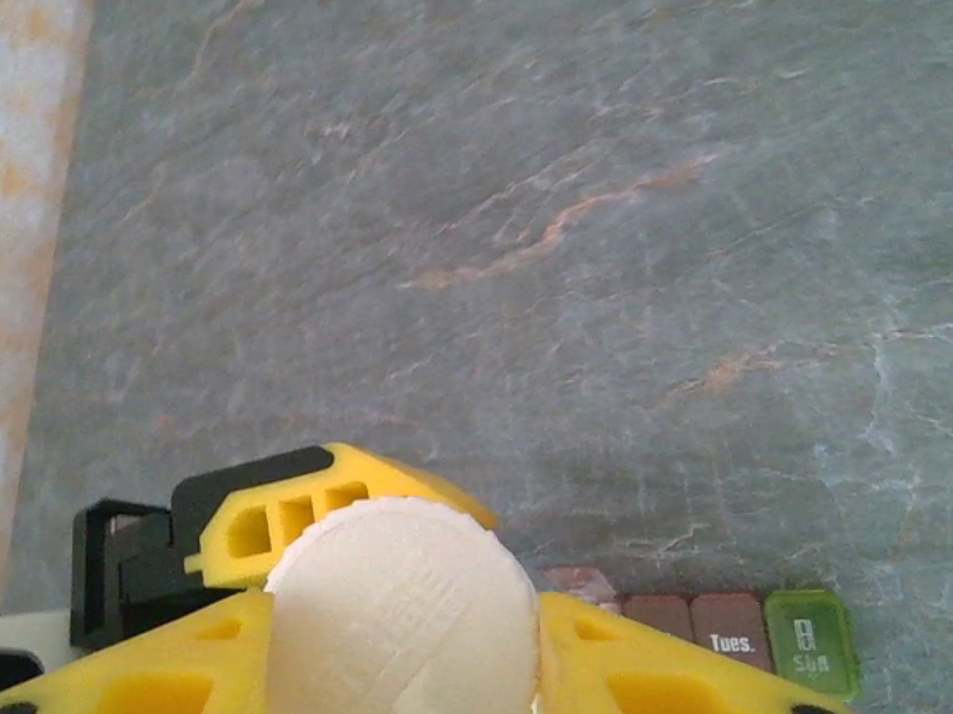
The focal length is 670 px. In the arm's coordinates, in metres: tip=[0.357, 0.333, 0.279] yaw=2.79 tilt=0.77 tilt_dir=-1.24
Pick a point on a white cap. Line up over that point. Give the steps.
White cap: pixel (405, 651)
Spot straight below the gripper: (412, 632)
Gap right in the picture ≈ 0.000 m
Gap up in the picture ≈ -0.002 m
Picture right, in the arm's axes = (cos(yaw), sin(yaw)) = (cos(2.79), sin(2.79)) = (-0.939, 0.344)
Picture up, in the arm's axes = (-sin(yaw), cos(yaw)) = (-0.344, -0.939)
Move = gap right * picture right + gap up * picture up = 0.000 * (-0.939, 0.344) + (-0.002) * (-0.344, -0.939) = (0.001, 0.002) m
Target = tip + move = (0.357, 0.333) + (0.001, 0.002) = (0.358, 0.335) m
Length of the move = sqrt(0.001^2 + 0.002^2) = 0.002 m
Lined up to begin with (within 0.02 m)? 0.002 < 0.02, so yes
